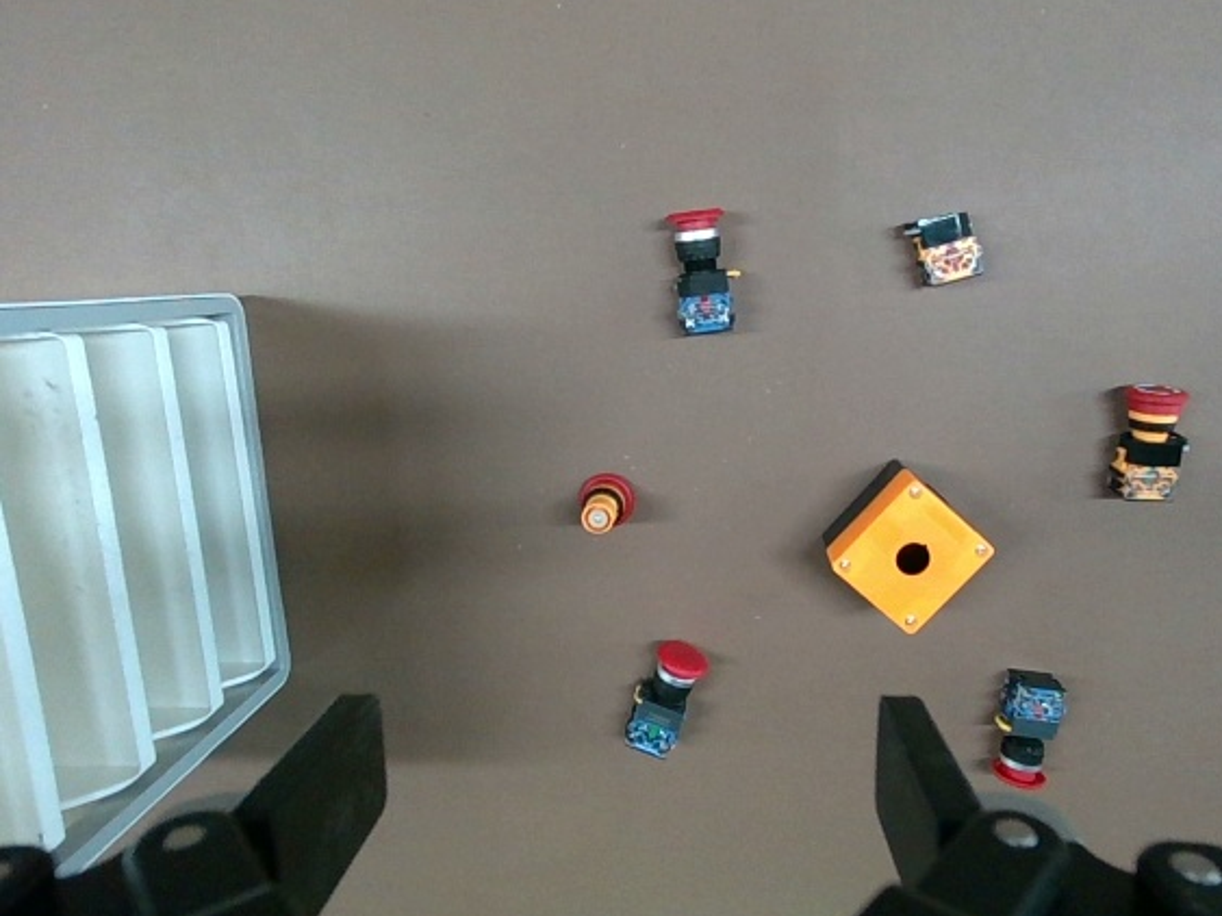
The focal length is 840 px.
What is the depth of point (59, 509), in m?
0.44
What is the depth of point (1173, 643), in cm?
60.2
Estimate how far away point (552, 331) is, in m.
0.57
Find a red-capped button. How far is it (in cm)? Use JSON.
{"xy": [682, 660], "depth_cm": 59.2}
